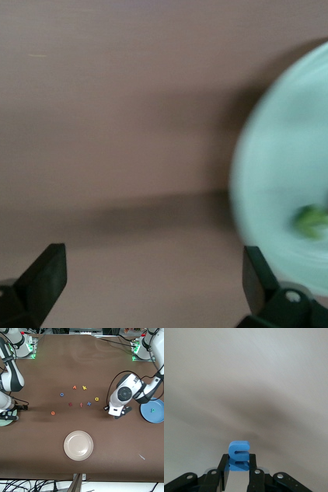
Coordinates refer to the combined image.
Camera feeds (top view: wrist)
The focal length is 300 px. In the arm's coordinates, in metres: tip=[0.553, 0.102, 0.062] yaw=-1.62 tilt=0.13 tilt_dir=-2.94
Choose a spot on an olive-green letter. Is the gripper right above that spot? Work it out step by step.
Olive-green letter: pixel (312, 220)
Where the gripper would land: (158, 198)
Gap right in the picture ≈ 0.118 m
Gap up in the picture ≈ -0.018 m
Picture right, in the arm's axes = (cos(yaw), sin(yaw)) = (cos(-1.62), sin(-1.62)) = (-0.049, -0.999)
Picture up, in the arm's axes = (-sin(yaw), cos(yaw)) = (0.999, -0.049)
Move = gap right * picture right + gap up * picture up = 0.118 * (-0.049, -0.999) + (-0.018) * (0.999, -0.049) = (-0.024, -0.117) m
New position = tip + move = (0.553, 0.102) + (-0.024, -0.117) = (0.529, -0.015) m
Length of the move = sqrt((-0.024)^2 + (-0.117)^2) = 0.119 m
Lined up (within 0.02 m)? 0.119 >= 0.02, so no
